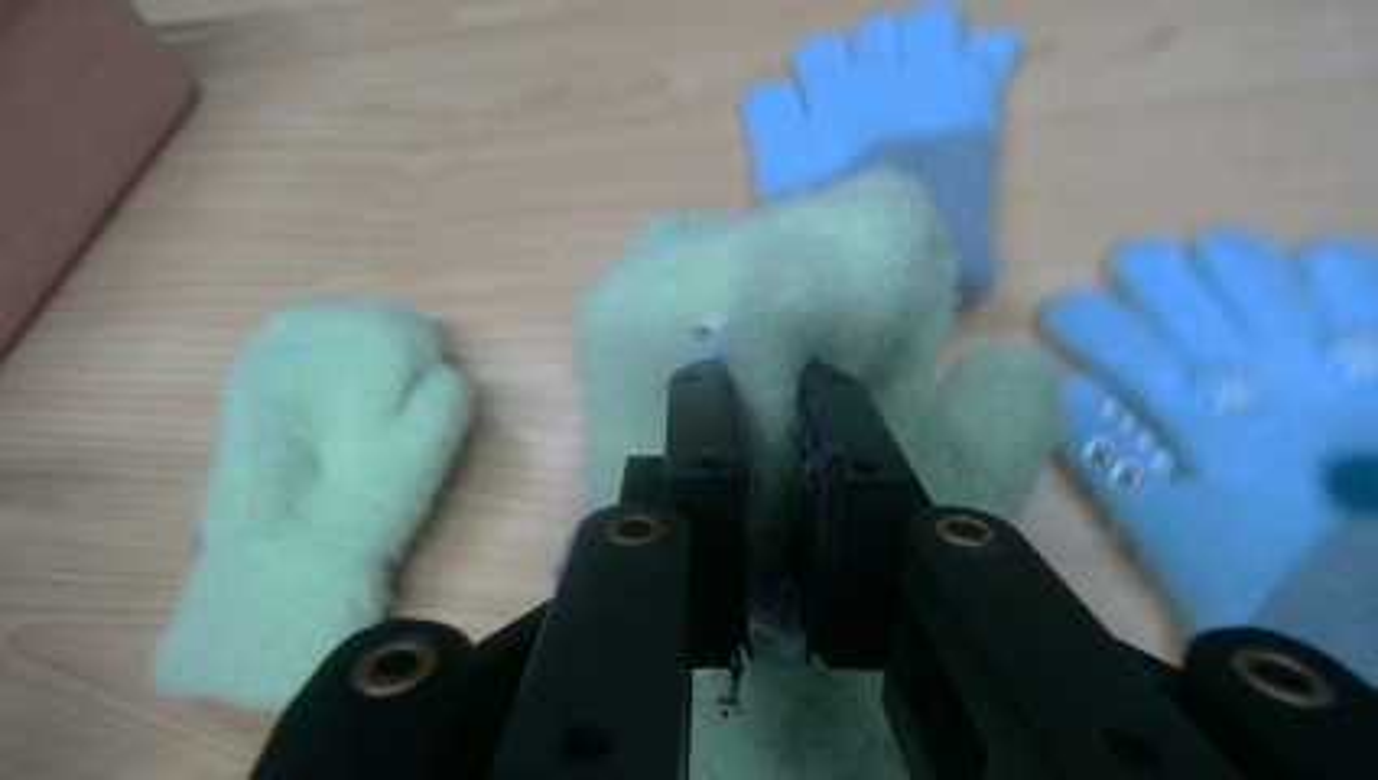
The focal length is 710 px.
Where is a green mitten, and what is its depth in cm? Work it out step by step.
Position in the image: (346, 394)
Opposite edges: (266, 706), (373, 304)
Span in pixels = sqrt((373 - 266)^2 + (706 - 304)^2) = 416 px
Actual span ≈ 10.4 cm
Distance from the camera = focal length * actual span / span in pixels = 710 * 10.4 / 416 = 17.8 cm
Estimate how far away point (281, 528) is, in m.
0.176
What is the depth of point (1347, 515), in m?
0.135
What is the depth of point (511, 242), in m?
0.238
